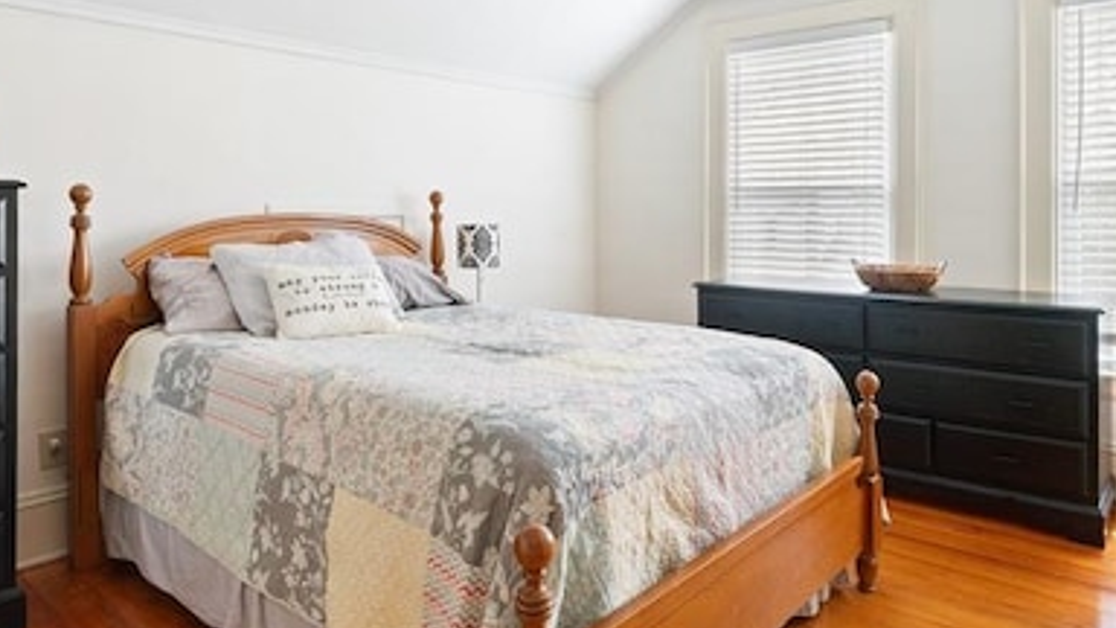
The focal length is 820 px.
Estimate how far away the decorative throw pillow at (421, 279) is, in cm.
352.5
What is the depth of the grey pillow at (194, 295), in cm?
287.5
